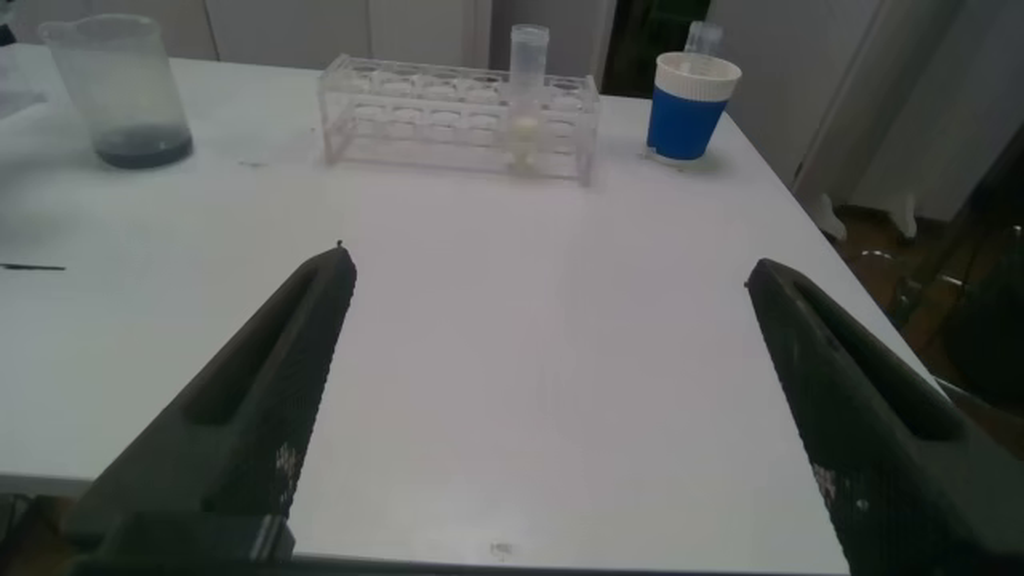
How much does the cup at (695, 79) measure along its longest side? About 9.7cm, I think.
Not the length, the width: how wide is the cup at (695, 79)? It measures about 6.2cm.
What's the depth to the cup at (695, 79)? 45.4cm.
